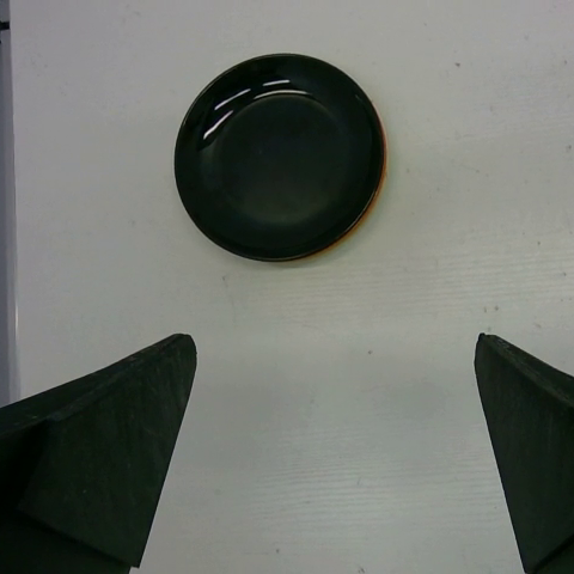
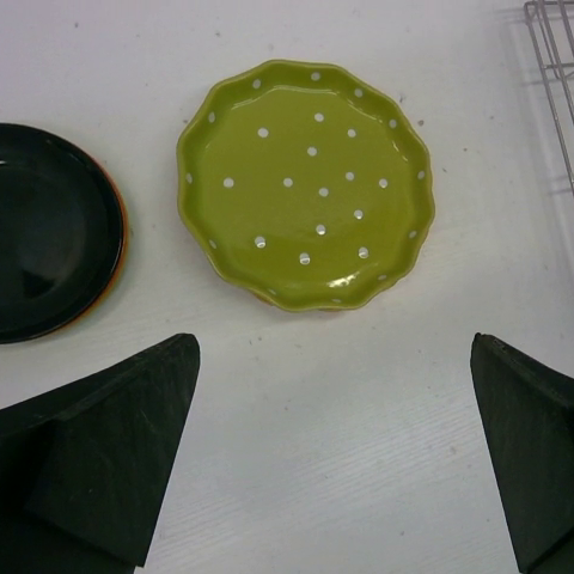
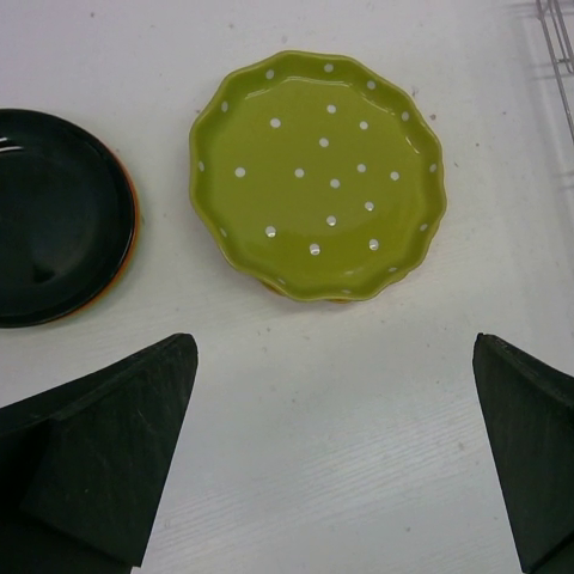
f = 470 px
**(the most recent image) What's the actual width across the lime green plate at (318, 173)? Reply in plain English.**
The width across the lime green plate at (318, 173) works out to 7.4 inches.

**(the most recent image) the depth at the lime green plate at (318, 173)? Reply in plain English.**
The distance from the camera to the lime green plate at (318, 173) is 13.8 inches.

